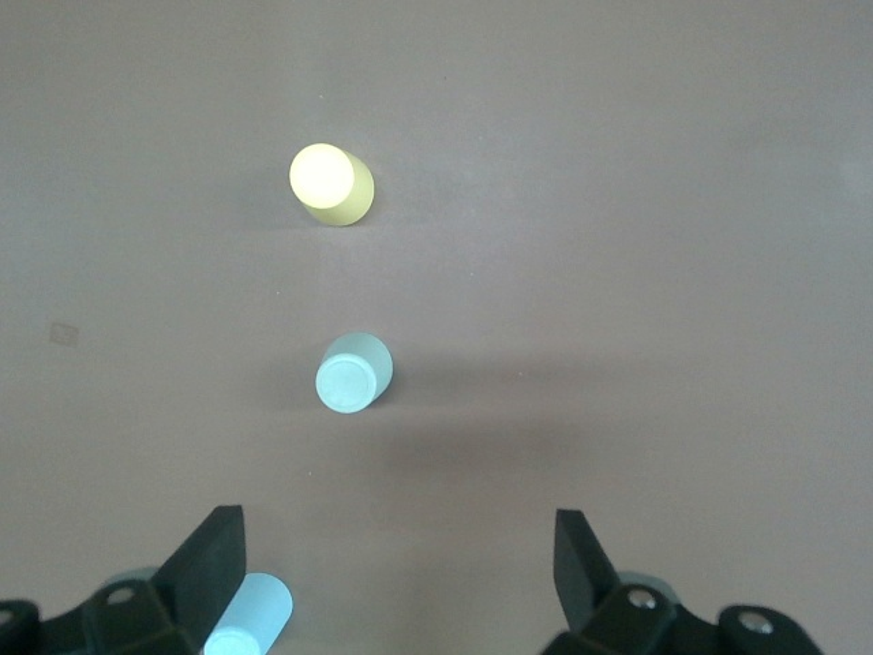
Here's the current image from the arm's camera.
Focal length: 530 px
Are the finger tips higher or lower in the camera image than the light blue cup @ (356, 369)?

The finger tips are lower in the camera image.

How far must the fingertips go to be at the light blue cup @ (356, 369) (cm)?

That's about 32.6 centimeters.

